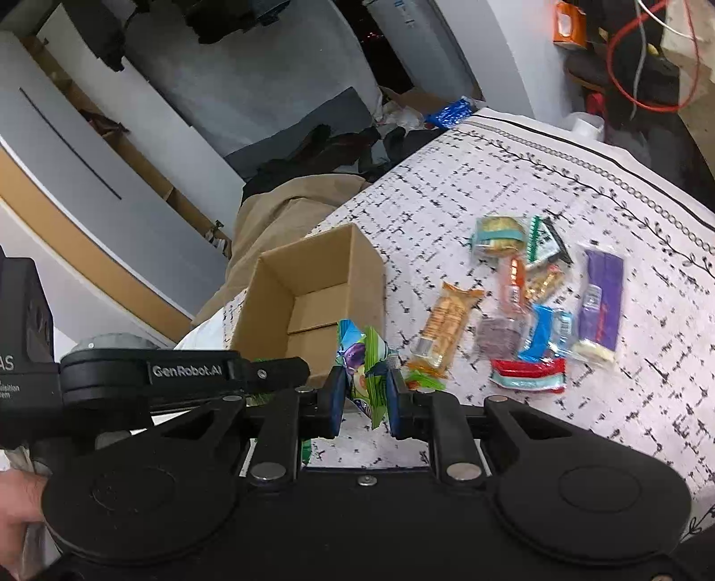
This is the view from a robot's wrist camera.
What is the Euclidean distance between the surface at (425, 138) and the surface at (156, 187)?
146.4 centimeters
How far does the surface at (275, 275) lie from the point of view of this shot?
47.1 centimeters
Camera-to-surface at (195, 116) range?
153.8 centimeters
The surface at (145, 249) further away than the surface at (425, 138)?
No
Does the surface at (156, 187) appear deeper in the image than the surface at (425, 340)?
Yes
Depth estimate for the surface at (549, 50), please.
65.5 centimeters
